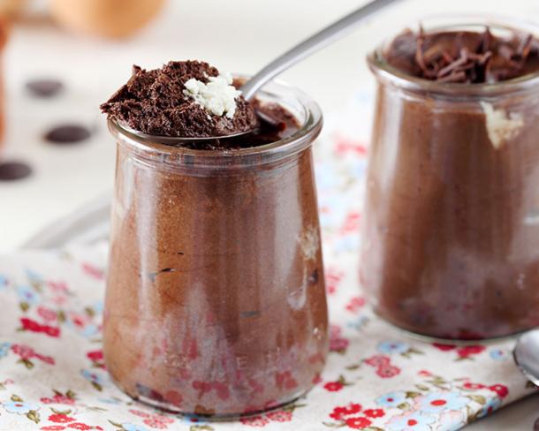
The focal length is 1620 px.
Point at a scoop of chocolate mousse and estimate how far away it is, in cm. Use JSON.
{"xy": [182, 102], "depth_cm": 41.9}
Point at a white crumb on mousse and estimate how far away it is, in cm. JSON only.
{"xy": [214, 94], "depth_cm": 42.0}
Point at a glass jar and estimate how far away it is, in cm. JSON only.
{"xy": [216, 272], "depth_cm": 42.5}
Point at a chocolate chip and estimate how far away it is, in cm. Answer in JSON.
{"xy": [67, 134], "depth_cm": 66.0}
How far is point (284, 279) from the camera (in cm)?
43.6
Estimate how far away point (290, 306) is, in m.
0.440
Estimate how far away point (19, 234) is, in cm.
56.4
